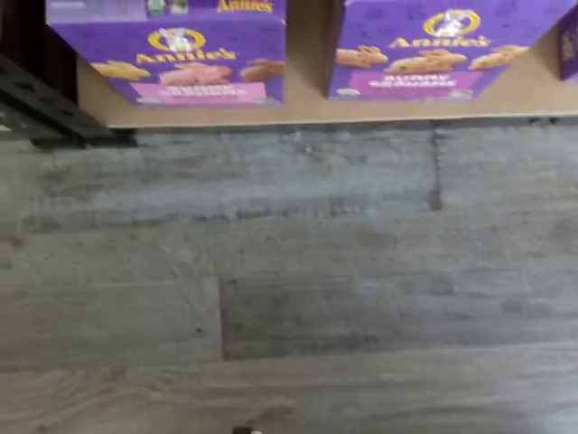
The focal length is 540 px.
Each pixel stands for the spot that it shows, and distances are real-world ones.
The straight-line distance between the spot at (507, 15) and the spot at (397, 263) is 29.1 centimetres.
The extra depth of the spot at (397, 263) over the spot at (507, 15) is 23.6 centimetres.
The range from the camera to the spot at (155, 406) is 56.4 centimetres.
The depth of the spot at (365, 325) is 56.9 centimetres.
